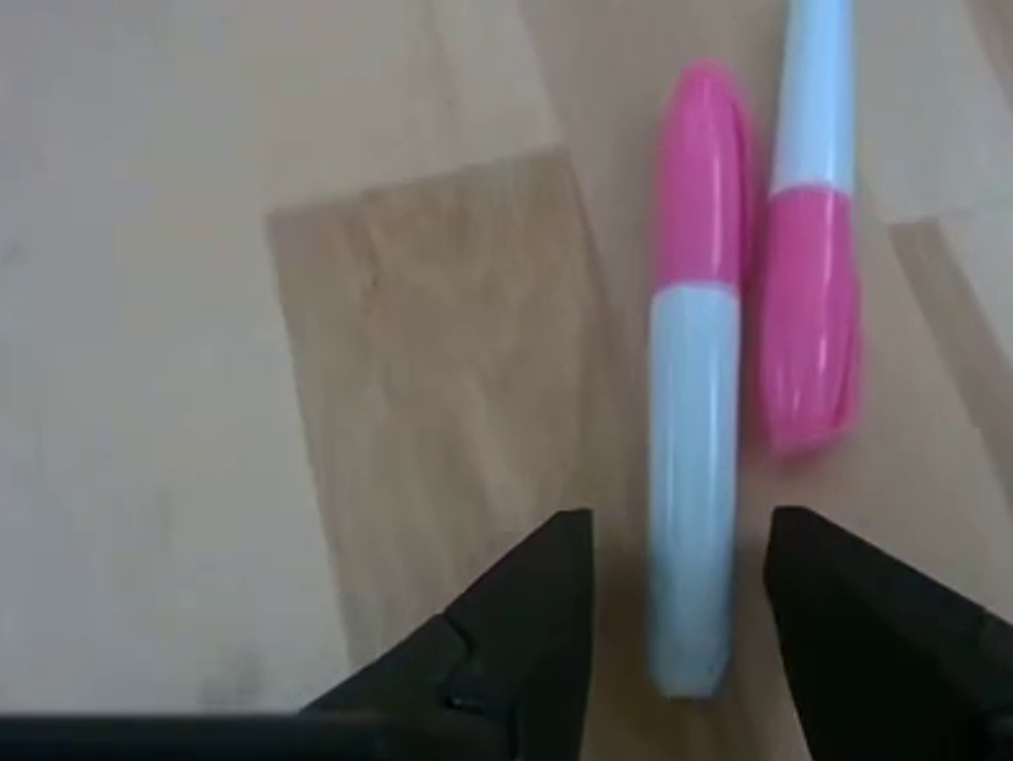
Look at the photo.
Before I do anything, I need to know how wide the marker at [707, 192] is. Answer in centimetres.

approximately 1.1 cm

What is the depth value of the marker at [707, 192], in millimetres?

approximately 113 mm

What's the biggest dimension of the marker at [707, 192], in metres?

approximately 0.087 m

